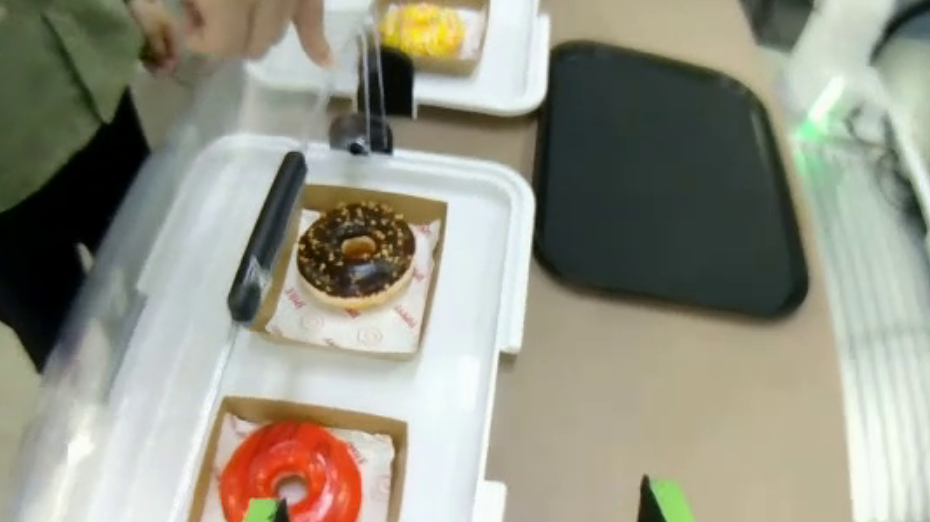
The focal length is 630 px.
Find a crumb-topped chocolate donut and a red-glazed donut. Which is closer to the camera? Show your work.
Crumb-topped chocolate donut: at (356, 252), depth ≈ 49.7 cm
Red-glazed donut: at (283, 451), depth ≈ 39.4 cm
Compare the depths: 39.4 < 49.7
Closer to the camera: red-glazed donut
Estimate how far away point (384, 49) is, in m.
0.55
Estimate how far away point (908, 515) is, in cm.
52.1
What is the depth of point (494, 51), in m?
0.66
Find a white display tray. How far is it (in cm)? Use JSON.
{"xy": [508, 84], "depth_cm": 62.8}
